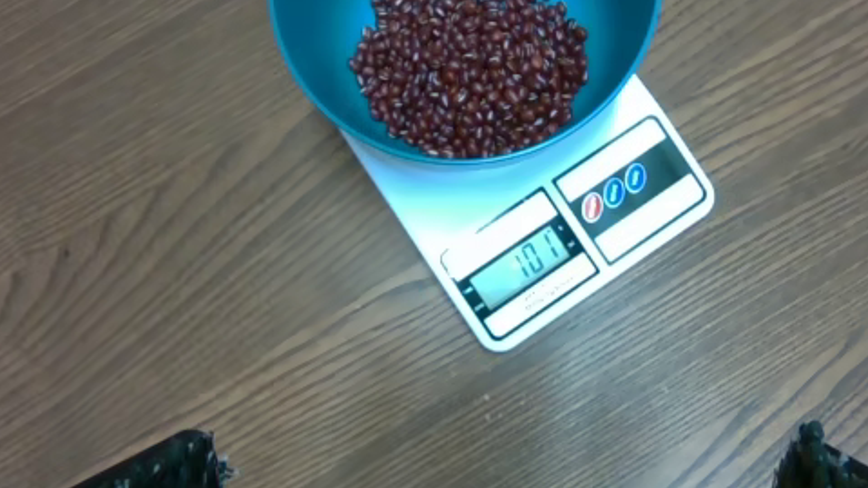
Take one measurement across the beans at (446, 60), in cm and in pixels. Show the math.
True size ≈ 11.5 cm
Edges: (361, 39), (577, 93)
Apparent size = √((577 − 361)² + (93 − 39)²) = 223 px
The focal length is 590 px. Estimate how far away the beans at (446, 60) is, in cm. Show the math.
Depth = focal length × true size / apparent size = 590 × 11.5 / 223 = 30.4 cm
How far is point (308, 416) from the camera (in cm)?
32.2
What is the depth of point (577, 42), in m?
0.304
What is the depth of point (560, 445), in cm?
31.9
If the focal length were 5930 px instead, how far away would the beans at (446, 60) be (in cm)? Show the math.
Depth = focal length × true size / apparent size = 5930 × 11.5 / 223 = 305.8 cm
